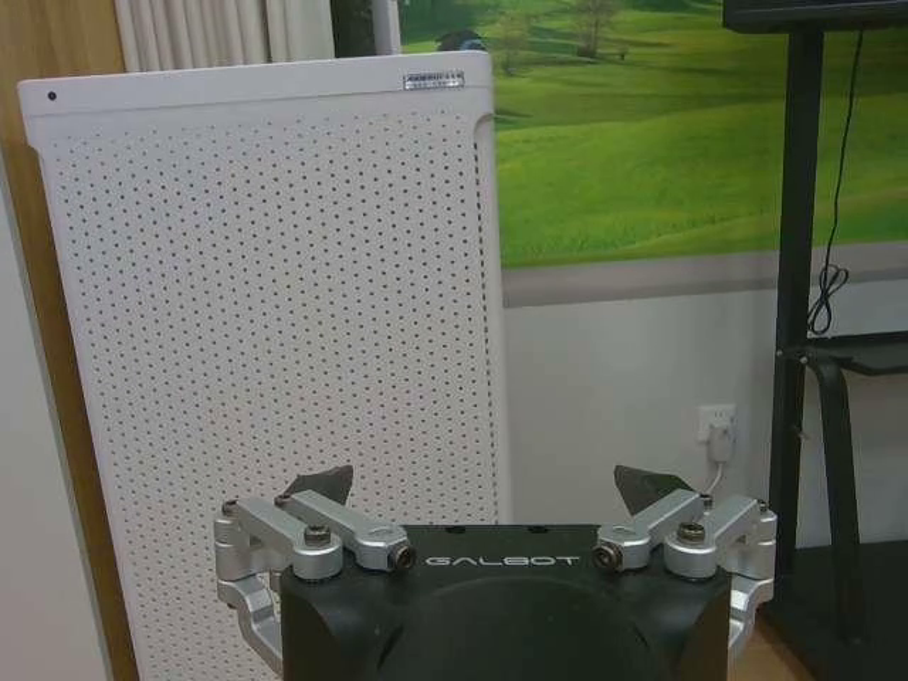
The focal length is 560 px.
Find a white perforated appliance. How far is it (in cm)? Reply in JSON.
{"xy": [275, 233], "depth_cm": 67.1}
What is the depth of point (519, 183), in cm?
116.8
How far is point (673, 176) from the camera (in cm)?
116.8
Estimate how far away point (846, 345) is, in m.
1.101
